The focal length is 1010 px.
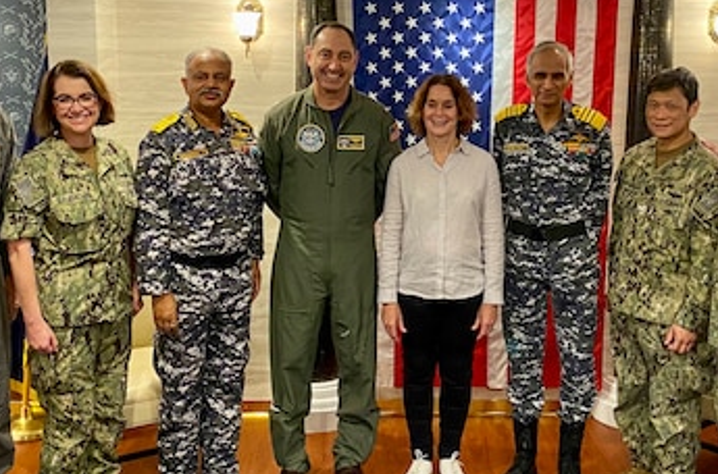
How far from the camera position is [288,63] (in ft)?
16.2

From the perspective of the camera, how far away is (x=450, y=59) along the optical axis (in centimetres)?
489

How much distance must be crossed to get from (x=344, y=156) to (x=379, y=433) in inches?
62.8

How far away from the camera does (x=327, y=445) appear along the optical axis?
4.62 metres

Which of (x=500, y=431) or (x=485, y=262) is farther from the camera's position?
(x=500, y=431)

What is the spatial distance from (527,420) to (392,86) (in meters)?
1.79

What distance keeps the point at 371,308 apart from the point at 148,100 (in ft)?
5.98

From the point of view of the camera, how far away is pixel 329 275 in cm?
381

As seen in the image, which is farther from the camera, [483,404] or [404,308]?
[483,404]

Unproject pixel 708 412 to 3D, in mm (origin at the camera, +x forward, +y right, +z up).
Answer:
(4280, 1495, -752)

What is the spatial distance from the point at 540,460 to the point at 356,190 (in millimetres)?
1553

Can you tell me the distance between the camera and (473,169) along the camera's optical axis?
374cm

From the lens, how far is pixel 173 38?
195 inches

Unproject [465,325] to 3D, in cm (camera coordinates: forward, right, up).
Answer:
(384, 41, -34)

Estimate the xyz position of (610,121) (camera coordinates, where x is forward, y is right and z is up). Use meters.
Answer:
(4.98, 1.25, 0.57)

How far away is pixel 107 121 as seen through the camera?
351 cm

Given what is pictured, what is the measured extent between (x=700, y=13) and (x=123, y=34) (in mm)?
2840

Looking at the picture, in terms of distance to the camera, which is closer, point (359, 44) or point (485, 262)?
point (485, 262)

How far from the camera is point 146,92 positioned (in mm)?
4990

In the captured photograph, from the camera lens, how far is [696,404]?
3662 millimetres

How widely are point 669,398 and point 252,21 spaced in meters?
2.58
